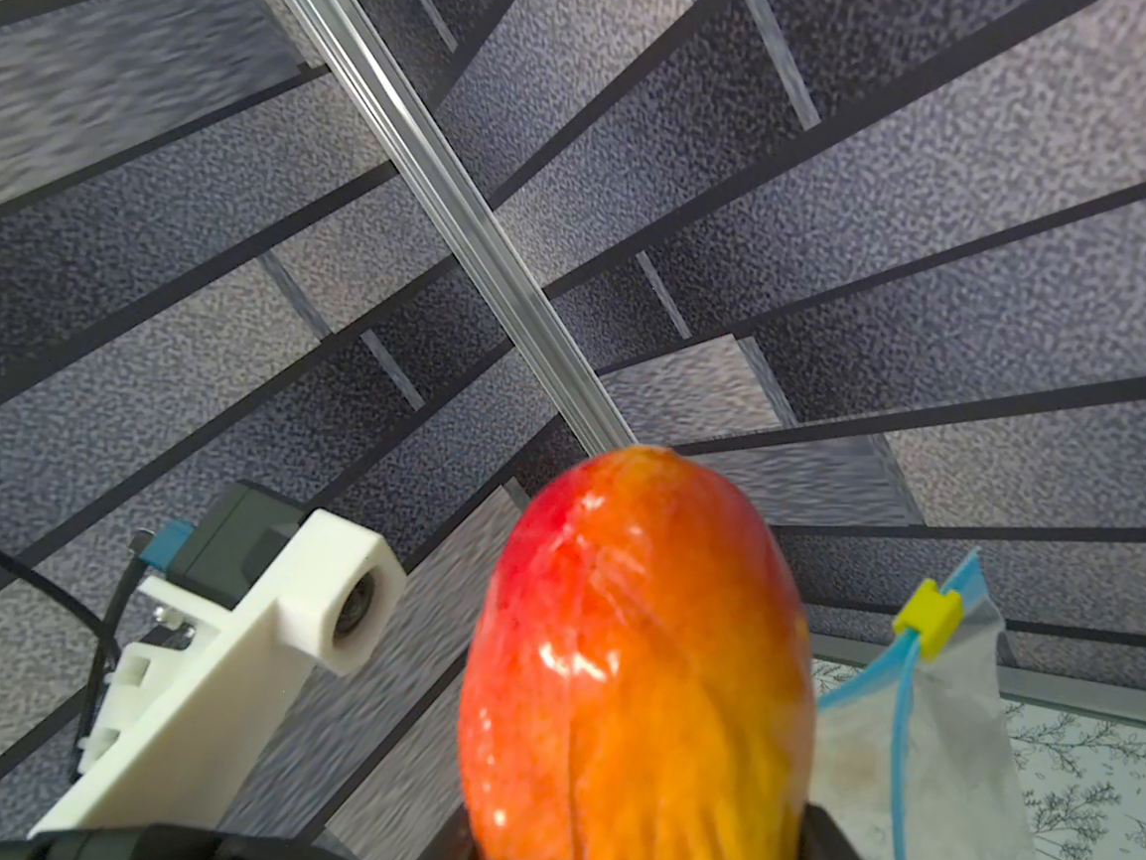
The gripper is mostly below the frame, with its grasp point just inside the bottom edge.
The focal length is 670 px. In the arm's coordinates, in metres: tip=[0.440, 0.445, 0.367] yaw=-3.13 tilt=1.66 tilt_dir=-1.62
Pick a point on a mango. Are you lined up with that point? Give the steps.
Mango: pixel (636, 688)
Going straight down, the gripper lands at: (632, 845)
Gap right in the picture ~ 0.017 m
Gap up in the picture ~ -0.010 m (as if seen from straight overhead; perspective puts the point's pixel above the landing spot)
Picture right, in the arm's axes = (cos(yaw), sin(yaw)) = (cos(-3.13), sin(-3.13)) = (-1.000, -0.012)
Picture up, in the arm's axes = (-sin(yaw), cos(yaw)) = (0.012, -1.000)
Move = gap right * picture right + gap up * picture up = 0.017 * (-1.000, -0.012) + (-0.010) * (0.012, -1.000) = (-0.017, 0.010) m
Target = tip + move = (0.440, 0.445) + (-0.017, 0.010) = (0.423, 0.455) m
Length of the move = sqrt((-0.017)**2 + 0.010**2) = 0.01972 m
Lined up (within 0.02 m)? 0.01972 < 0.02, so yes
